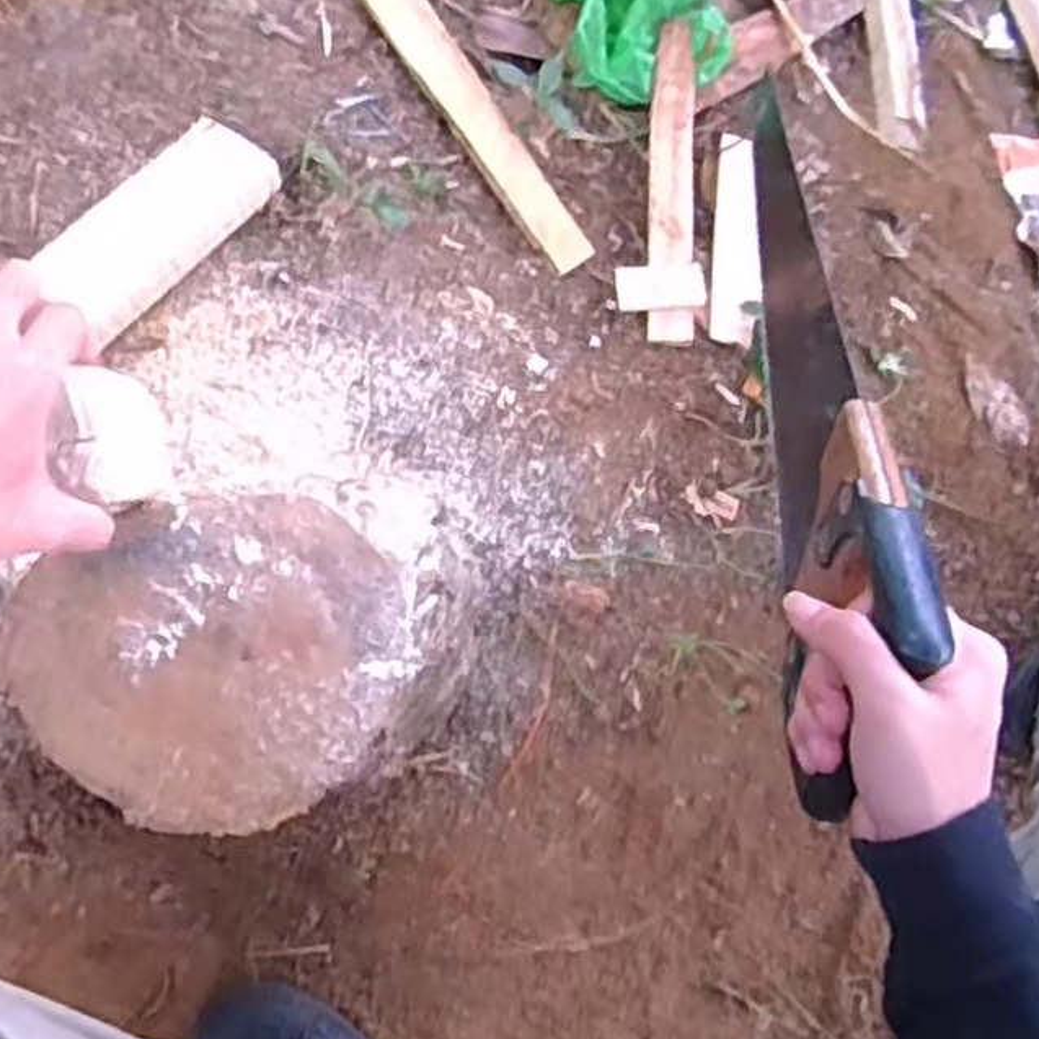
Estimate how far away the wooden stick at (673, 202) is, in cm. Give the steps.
Edges: (673, 22), (673, 344)
Actual size ≈ 27.9 cm
Size in the image = 344 - 22 = 322 px
Focal length ≈ 1050 px
Depth = focal length × actual size / size in the image = 1050 × 27.9 / 322 = 91.0 cm
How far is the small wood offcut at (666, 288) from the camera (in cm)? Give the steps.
Edges: (615, 292), (706, 286)
Actual size ≈ 7.5 cm
Size in the image = √((706 - 615)² + (292 - 286)²) = 91 px
Depth = focal length × actual size / size in the image = 1050 × 7.5 / 91 = 86.5 cm
